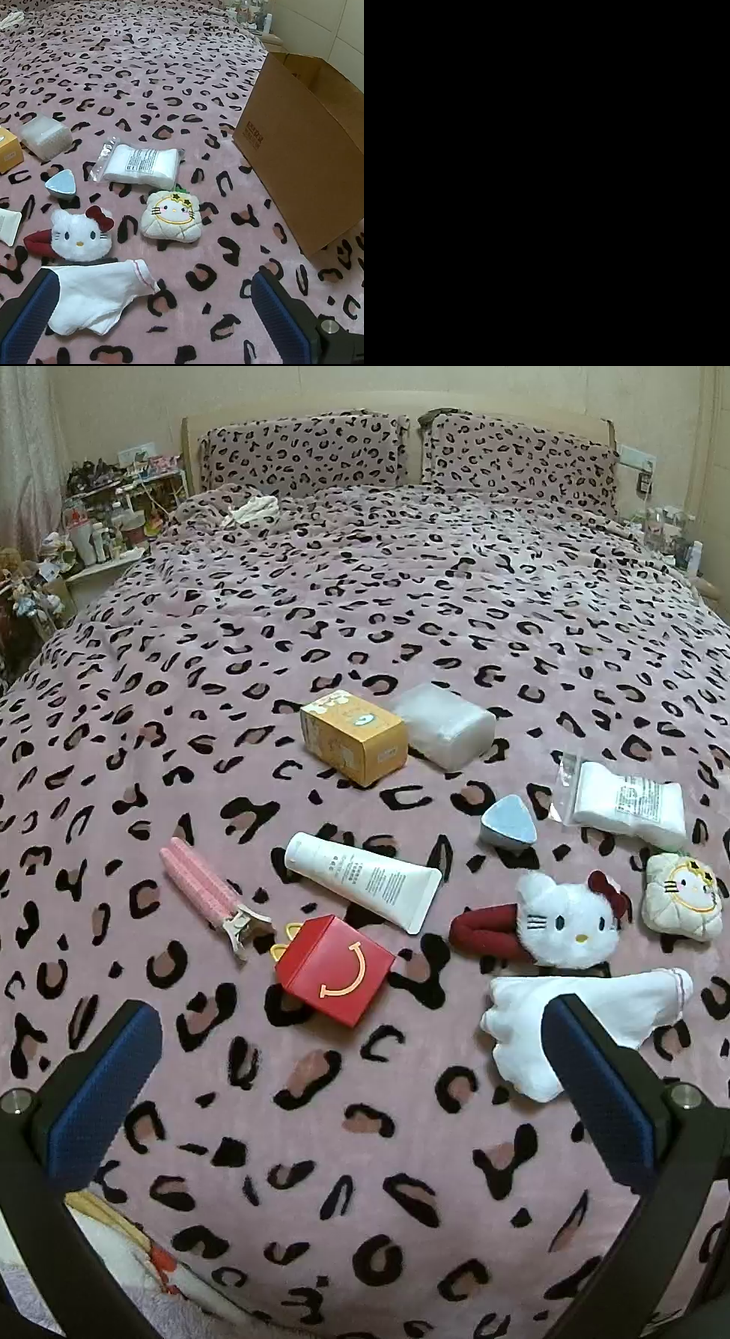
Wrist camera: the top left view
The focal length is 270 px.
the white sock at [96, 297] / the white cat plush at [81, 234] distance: 6.9 cm
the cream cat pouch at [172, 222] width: 7.1 cm
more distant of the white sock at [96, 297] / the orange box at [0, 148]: the orange box
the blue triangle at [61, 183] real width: 3.8 cm
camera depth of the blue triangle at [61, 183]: 33.9 cm
